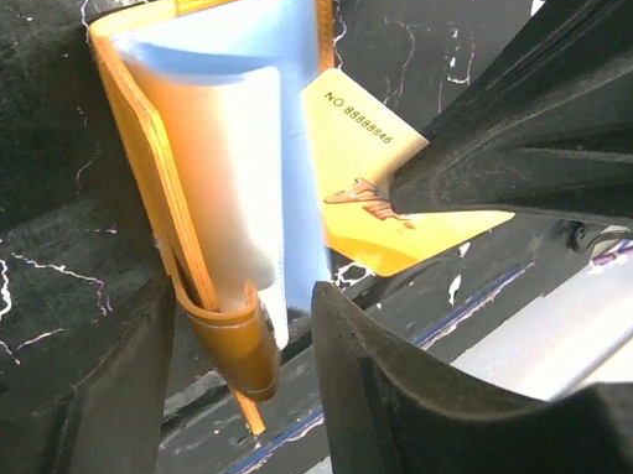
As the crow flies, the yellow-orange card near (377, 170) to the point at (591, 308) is 20.7 inches.
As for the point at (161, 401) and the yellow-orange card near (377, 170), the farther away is the yellow-orange card near (377, 170).
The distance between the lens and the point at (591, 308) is 23.7 inches.
